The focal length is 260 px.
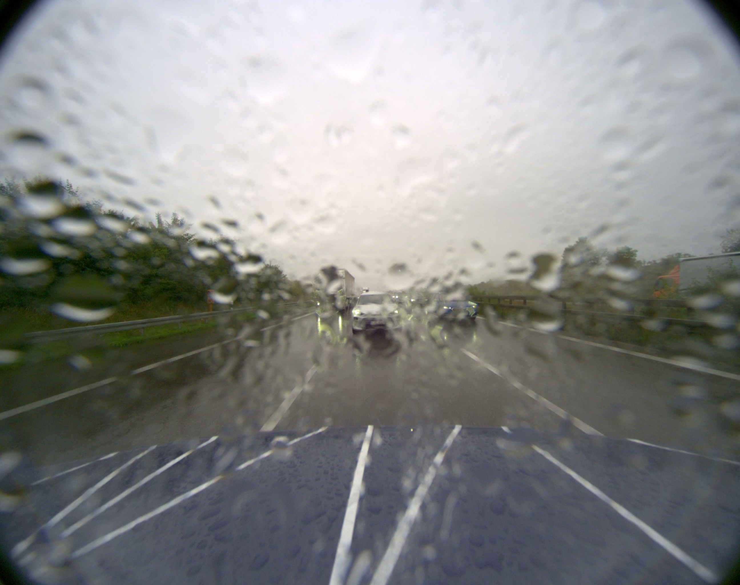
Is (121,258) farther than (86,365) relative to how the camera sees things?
Yes

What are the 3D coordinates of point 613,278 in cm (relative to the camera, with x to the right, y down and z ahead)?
(3586, -243, 3847)

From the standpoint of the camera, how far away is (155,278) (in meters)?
16.0

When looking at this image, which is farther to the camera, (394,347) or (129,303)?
(129,303)

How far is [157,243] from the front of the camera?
16.4m

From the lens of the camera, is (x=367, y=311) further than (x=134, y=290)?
No

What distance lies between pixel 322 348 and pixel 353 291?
24596 mm

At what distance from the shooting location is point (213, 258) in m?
22.0

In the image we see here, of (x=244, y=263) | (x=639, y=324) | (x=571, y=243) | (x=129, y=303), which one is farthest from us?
(x=571, y=243)

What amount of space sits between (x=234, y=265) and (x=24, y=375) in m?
19.0

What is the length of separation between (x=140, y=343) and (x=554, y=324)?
51.4ft

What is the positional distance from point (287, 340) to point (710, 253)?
50.1 meters

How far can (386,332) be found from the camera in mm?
9200

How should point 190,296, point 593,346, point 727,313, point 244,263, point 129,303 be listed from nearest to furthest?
point 727,313, point 593,346, point 129,303, point 190,296, point 244,263

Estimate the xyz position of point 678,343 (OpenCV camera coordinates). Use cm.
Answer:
(702, 109, 594)

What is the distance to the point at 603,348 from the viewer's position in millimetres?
7000

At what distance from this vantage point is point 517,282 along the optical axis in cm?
6761

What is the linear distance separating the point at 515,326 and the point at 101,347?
52.4ft

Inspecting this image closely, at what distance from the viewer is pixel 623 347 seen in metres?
7.15

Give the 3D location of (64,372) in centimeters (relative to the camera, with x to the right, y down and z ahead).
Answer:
(-754, 189, 639)

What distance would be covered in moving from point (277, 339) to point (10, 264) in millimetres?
10516

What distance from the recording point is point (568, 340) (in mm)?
8922

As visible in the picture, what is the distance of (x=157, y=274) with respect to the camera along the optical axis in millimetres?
15746
